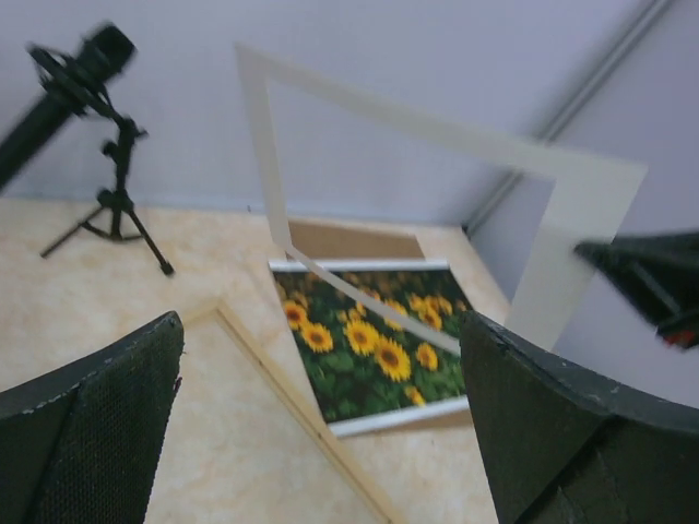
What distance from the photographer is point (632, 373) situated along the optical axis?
843 millimetres

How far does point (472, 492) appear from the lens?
650 millimetres

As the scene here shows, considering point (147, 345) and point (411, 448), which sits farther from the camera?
point (411, 448)

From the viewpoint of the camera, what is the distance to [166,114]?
0.658m

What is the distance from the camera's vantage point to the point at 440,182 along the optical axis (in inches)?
39.27

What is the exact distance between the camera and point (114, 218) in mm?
638

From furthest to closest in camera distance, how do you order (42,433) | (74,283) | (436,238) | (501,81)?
1. (436,238)
2. (501,81)
3. (74,283)
4. (42,433)

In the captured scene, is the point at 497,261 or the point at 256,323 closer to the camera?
the point at 256,323

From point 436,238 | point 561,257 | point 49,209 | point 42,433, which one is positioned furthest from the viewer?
point 436,238

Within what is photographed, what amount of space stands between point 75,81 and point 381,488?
583 mm

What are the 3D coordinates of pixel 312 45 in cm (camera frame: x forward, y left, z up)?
(66.2, 5.3, 30.6)

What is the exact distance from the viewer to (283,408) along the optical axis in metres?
0.608

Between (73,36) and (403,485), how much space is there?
690 mm

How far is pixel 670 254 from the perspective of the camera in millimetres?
330

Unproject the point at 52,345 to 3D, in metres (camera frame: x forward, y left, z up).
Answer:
(0.530, 0.349, -0.098)

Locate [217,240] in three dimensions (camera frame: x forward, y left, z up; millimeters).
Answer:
(753, 214, 34)

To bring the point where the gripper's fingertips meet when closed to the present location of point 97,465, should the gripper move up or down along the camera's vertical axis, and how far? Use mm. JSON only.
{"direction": "down", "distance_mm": 20}

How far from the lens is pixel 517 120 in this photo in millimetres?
935

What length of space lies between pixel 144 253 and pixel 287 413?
1.013 feet

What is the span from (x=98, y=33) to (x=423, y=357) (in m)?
0.625

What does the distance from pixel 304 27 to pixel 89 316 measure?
0.475 m

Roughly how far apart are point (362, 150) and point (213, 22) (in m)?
0.342

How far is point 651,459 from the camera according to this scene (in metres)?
0.065

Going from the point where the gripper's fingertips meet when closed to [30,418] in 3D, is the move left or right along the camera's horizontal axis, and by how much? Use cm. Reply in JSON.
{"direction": "left", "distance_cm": 3.9}

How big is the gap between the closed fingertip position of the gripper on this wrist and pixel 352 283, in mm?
674

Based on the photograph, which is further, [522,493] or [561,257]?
[561,257]

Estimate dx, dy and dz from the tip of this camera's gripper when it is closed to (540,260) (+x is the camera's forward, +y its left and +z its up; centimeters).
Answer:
(23.7, -16.1, 2.1)
